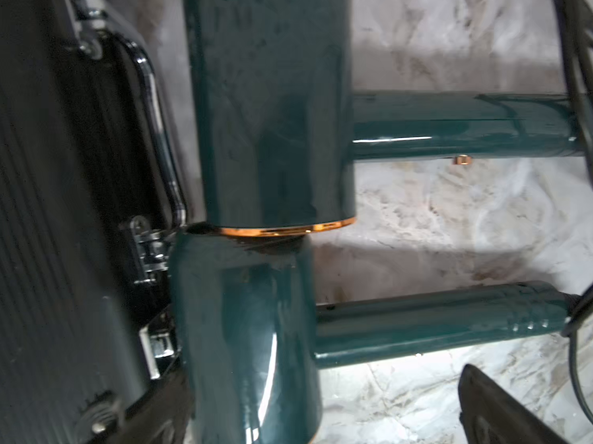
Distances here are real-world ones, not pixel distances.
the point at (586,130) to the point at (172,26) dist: 231 mm
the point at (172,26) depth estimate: 163 mm
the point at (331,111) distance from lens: 112 mm
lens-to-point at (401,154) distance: 134 mm
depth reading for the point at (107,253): 130 mm
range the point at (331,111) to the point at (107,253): 116 mm
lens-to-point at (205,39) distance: 104 mm
